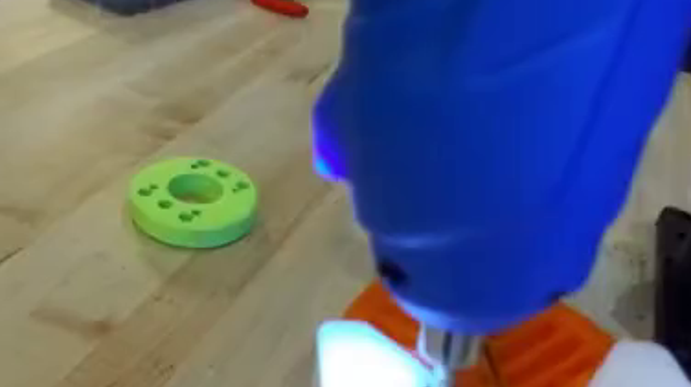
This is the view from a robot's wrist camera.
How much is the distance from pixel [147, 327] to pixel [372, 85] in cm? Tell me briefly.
approx 29.6 cm
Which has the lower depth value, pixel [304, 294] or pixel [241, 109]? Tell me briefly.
pixel [304, 294]
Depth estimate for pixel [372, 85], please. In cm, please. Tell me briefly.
Estimated at 11.5 cm.
